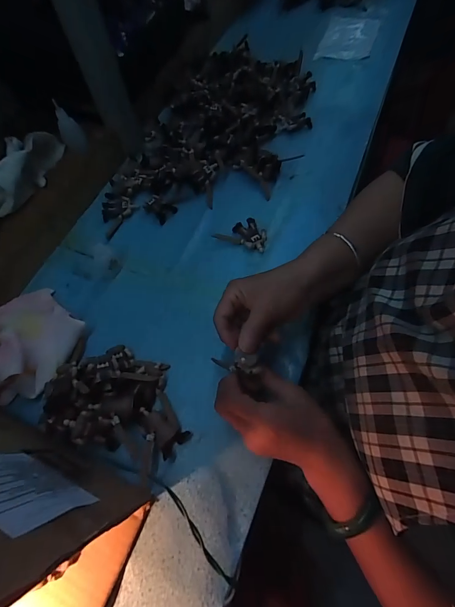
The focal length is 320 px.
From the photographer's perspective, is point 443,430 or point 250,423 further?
point 250,423

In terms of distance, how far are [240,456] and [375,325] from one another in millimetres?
210

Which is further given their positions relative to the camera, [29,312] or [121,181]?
[121,181]

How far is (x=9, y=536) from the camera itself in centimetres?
16.4

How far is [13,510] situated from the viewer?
18.6cm

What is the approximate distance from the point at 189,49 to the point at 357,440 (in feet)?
2.48

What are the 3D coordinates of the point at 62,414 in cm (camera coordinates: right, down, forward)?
(-18.7, 12.2, 36.5)

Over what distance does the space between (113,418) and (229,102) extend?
57.2 centimetres

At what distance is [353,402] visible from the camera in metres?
0.32

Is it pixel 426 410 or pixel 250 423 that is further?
pixel 250 423

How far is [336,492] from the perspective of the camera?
32.8 cm

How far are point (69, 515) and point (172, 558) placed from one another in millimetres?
183

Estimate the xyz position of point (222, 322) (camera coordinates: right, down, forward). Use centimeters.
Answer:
(-0.7, 1.8, 35.0)

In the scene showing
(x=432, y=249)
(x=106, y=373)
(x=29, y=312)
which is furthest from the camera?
(x=29, y=312)

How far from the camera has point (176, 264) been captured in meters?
0.49

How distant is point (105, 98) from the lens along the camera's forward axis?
1.749ft

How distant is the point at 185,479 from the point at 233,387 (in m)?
0.13

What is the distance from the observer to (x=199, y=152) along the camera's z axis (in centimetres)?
54.1

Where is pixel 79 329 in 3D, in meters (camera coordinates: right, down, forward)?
(-0.205, 0.033, 0.438)

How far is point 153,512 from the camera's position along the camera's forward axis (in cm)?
35.9

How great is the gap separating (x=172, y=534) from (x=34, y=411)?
0.21m

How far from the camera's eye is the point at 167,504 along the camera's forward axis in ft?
1.19

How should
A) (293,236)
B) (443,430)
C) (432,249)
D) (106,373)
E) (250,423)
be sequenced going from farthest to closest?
(293,236) > (106,373) > (250,423) > (432,249) > (443,430)
